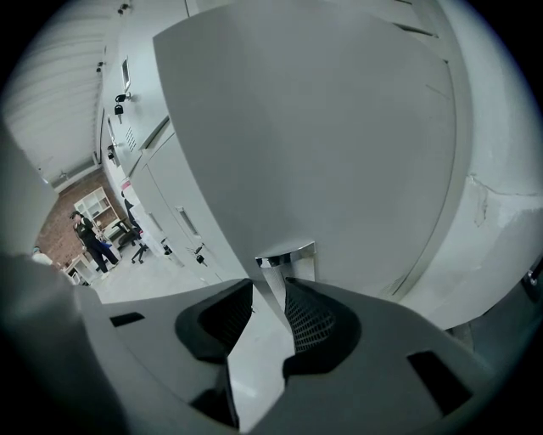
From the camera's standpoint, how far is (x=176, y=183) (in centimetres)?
24.6

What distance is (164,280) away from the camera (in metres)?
1.17

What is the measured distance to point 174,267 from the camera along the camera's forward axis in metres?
1.28

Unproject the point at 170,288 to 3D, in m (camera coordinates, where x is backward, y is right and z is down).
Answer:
(-1.072, -1.077, 0.804)

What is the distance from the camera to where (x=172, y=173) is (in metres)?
0.23

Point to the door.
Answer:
(321, 127)

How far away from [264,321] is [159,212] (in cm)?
75.1

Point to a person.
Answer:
(89,234)

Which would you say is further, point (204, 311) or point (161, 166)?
point (161, 166)

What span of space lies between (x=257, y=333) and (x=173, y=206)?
0.83 meters

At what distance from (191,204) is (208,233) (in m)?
0.08

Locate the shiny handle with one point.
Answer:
(288, 253)

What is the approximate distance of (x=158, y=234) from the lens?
1.22 m

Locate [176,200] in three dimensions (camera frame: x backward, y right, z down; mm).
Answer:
(-282, -236, -36)

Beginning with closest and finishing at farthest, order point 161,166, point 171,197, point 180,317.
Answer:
point 180,317, point 161,166, point 171,197

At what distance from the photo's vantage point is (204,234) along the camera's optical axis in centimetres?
31.5

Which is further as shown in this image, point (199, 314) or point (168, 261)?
point (168, 261)

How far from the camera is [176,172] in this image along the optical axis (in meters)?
0.23

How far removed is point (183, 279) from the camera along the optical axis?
1117mm

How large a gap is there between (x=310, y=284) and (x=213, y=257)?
0.37 metres
